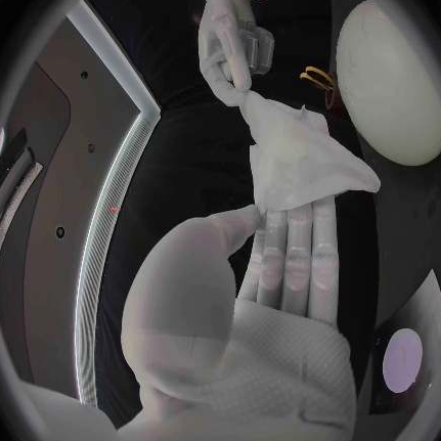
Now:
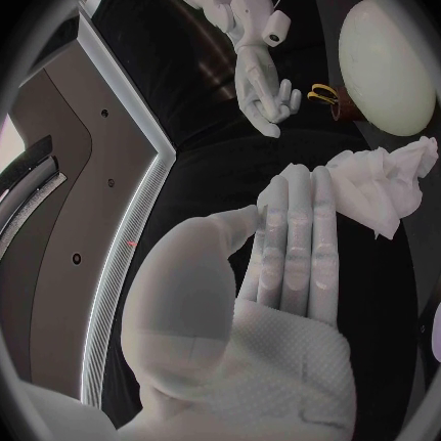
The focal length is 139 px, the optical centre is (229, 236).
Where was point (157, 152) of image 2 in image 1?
[139, 111]
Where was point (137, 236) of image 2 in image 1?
[120, 201]
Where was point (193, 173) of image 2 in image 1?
[178, 135]
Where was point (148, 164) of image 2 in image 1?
[131, 123]
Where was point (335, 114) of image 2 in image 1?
[328, 102]
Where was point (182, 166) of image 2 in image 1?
[167, 125]
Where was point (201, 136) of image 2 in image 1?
[187, 95]
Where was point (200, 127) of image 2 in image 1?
[186, 85]
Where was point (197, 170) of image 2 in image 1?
[182, 132]
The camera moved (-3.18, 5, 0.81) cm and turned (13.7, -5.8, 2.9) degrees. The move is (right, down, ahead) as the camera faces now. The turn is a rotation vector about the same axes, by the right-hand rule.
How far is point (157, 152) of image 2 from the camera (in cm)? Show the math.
Match in image 1: (139, 111)
Lens distortion: too large to triangulate
Estimated depth ≈ 126.9 cm
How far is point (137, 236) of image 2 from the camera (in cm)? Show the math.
Match in image 1: (120, 201)
Lens distortion: too large to triangulate
Estimated depth ≈ 115.8 cm
